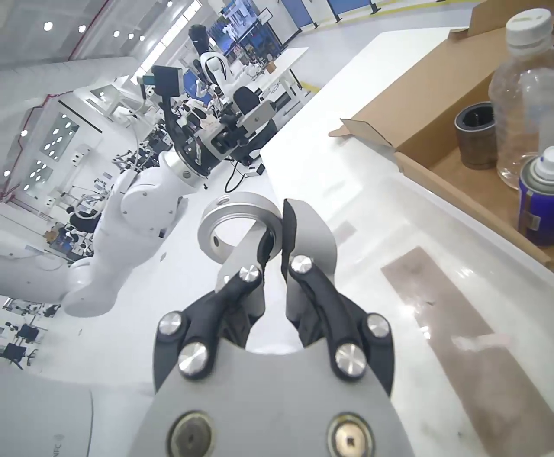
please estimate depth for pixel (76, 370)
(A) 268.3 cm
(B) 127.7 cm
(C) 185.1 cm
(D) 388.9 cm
A
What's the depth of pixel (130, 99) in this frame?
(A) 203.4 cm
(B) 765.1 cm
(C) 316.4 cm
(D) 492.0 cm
D
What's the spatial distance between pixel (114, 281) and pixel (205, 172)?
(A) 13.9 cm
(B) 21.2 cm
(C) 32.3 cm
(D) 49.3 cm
C
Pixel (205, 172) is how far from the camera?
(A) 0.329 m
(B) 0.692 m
A
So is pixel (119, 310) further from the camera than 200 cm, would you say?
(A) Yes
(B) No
A
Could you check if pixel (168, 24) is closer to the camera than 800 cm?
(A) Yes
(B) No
A
